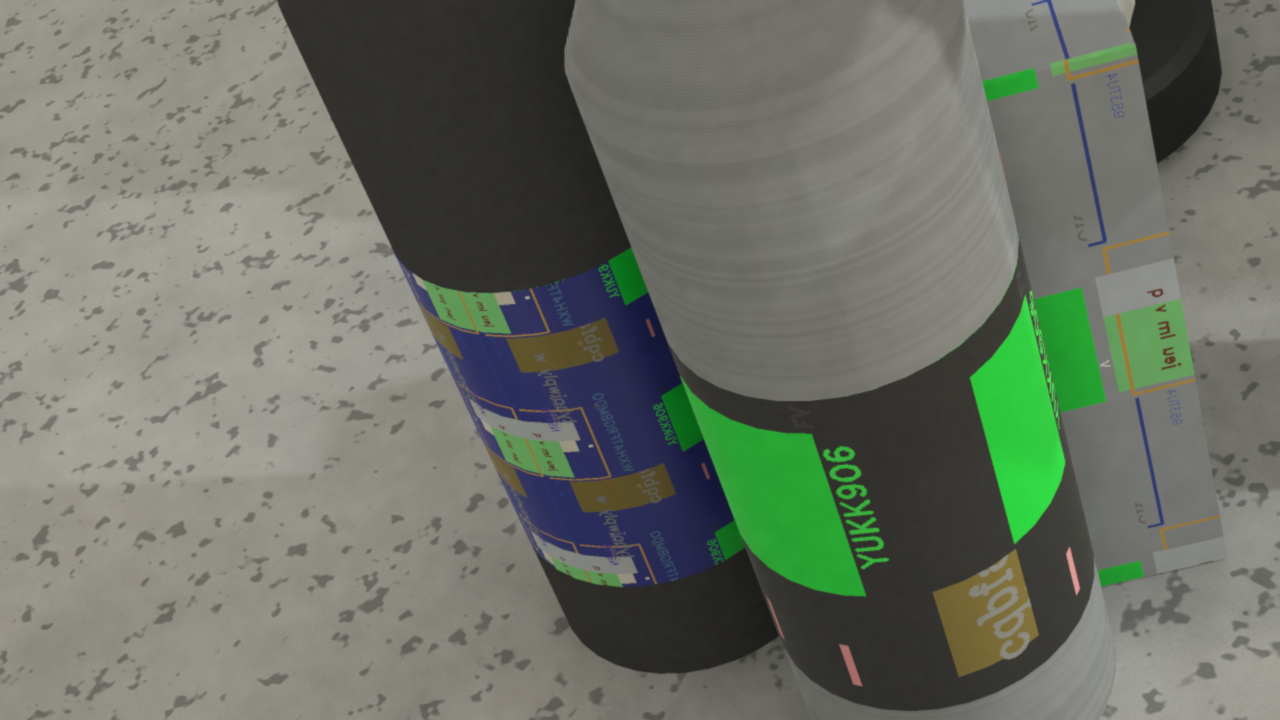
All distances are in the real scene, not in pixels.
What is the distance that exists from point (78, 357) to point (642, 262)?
0.416 metres

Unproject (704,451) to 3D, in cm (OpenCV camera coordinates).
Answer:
(1.8, 2.5, 63.9)

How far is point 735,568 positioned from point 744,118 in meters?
0.218

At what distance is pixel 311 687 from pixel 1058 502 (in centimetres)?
26.1

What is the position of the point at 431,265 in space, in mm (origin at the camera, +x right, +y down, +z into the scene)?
(-53, -24, 596)

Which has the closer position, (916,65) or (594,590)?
(916,65)

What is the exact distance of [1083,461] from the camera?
635 millimetres

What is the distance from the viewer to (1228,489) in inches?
26.88

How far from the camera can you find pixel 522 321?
23.56 inches

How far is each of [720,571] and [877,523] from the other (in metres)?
0.115

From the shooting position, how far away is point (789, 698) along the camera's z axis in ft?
2.208

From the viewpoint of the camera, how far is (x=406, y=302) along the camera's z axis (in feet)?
2.815

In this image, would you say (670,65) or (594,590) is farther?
(594,590)

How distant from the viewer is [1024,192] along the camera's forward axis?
0.573 m

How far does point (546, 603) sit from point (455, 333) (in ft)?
0.464

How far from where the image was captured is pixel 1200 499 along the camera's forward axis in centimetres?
64.7

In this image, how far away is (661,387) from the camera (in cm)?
61.9

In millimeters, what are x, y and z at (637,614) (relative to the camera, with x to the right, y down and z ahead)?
(-1, 73, 676)

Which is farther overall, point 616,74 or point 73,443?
point 73,443

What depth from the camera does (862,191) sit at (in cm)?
49.4

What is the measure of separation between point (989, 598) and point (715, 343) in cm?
10.6

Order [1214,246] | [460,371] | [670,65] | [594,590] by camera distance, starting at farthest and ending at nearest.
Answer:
[1214,246]
[594,590]
[460,371]
[670,65]

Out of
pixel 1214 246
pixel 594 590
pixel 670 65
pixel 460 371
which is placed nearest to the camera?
pixel 670 65
